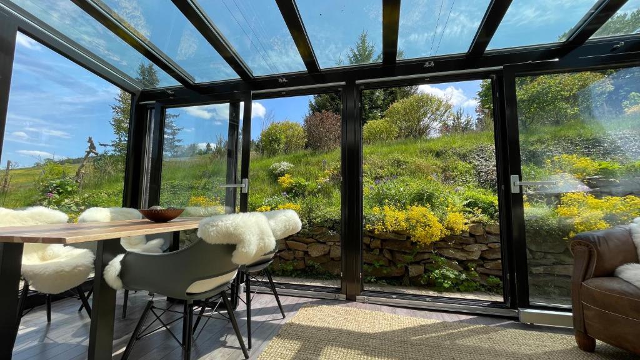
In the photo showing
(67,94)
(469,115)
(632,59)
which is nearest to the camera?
(632,59)

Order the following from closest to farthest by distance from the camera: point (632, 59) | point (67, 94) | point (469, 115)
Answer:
point (632, 59), point (67, 94), point (469, 115)

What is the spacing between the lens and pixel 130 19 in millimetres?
2035

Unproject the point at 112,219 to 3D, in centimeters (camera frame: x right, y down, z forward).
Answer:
(-154, 29, 193)

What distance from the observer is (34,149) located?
229cm

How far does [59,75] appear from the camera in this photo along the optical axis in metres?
2.42

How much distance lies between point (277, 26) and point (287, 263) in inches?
104

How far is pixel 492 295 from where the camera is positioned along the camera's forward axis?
2.74 metres

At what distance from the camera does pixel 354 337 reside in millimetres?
1777

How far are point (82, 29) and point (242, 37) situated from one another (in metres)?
1.30

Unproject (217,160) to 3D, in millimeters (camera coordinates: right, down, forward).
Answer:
(-1076, -201, 2748)

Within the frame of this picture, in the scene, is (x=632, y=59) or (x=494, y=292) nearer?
(x=632, y=59)

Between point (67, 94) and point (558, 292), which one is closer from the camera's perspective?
point (558, 292)

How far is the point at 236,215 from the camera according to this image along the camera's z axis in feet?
3.80

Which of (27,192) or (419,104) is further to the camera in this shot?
(419,104)

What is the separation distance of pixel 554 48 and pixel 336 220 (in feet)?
8.66

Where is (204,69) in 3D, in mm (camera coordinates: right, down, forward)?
(-1176, -1119, 2646)

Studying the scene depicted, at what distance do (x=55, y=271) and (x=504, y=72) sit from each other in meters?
3.54

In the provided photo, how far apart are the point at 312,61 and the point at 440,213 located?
86.8 inches

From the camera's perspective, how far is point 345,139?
8.60 ft

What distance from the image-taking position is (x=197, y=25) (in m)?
2.03

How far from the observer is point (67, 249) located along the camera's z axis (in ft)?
6.40

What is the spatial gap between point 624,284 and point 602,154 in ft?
3.76
